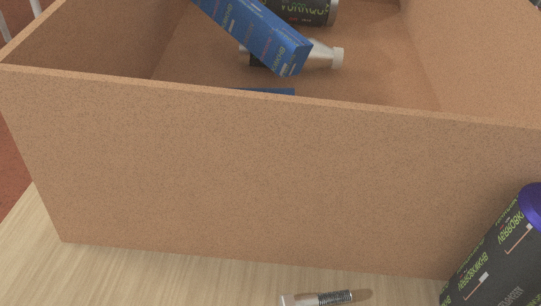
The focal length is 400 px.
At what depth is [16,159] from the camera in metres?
1.275

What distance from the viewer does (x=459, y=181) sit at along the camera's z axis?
261 mm

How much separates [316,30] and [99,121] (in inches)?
19.53

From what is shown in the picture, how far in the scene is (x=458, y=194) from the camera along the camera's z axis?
0.269m

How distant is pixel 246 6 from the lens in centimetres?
48.0

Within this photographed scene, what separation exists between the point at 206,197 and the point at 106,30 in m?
0.195

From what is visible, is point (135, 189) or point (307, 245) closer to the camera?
point (135, 189)

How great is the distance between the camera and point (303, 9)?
61.9 centimetres

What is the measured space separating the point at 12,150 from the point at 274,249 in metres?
1.295

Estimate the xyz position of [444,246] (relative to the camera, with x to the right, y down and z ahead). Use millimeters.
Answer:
(136, 73, 310)

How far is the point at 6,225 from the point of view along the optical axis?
0.344 metres

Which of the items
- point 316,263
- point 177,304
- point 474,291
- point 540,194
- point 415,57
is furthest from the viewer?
point 415,57

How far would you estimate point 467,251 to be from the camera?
0.313 metres

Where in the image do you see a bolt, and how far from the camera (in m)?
(316, 299), 0.308 m

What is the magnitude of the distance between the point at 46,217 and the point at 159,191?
0.141 m

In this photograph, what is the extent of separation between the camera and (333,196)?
0.278 metres

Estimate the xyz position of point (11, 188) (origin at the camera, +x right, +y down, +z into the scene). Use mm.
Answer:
(-775, 106, 1191)

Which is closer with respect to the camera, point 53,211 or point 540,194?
point 540,194
